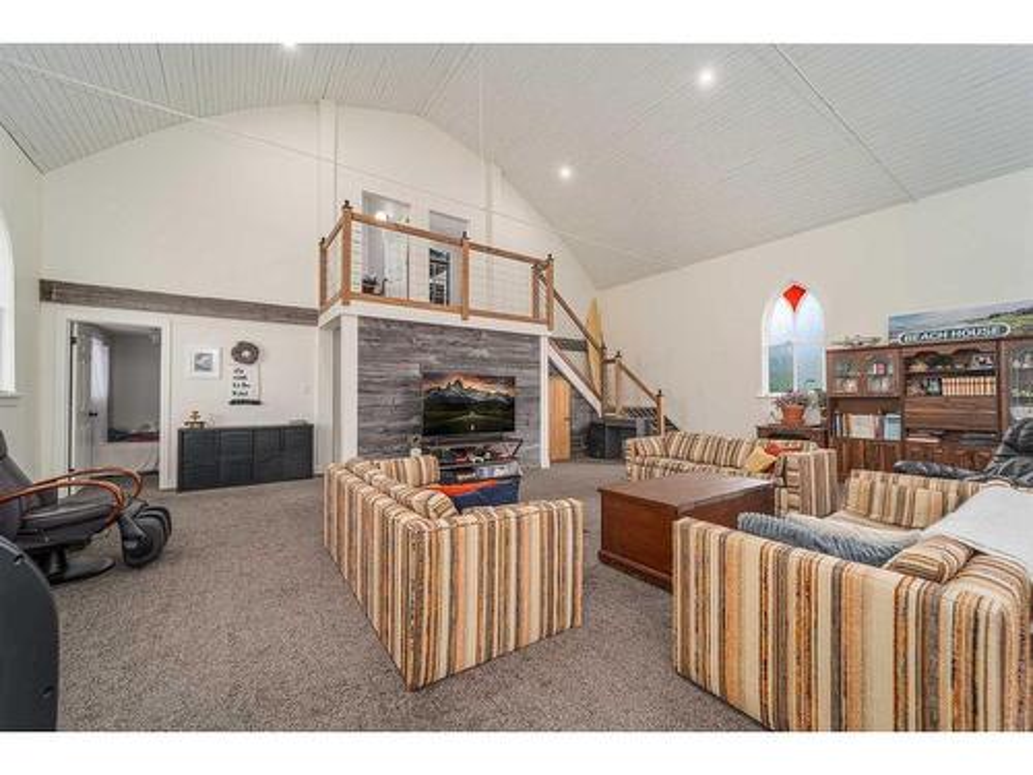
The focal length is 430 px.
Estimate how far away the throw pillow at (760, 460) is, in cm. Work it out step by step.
Edge pixels: (745, 461), (776, 461)
Real size ≈ 31.8 cm
Size in the image = 776 - 745 = 31 px
Depth = focal length × real size / size in the image = 430 × 31.8 / 31 = 441.1 cm
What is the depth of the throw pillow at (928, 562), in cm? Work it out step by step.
Edge pixels: (883, 567), (973, 552)
Real size ≈ 27.8 cm
Size in the image = √((973 - 883)² + (567 - 552)²) = 91 px
Depth = focal length × real size / size in the image = 430 × 27.8 / 91 = 131.4 cm
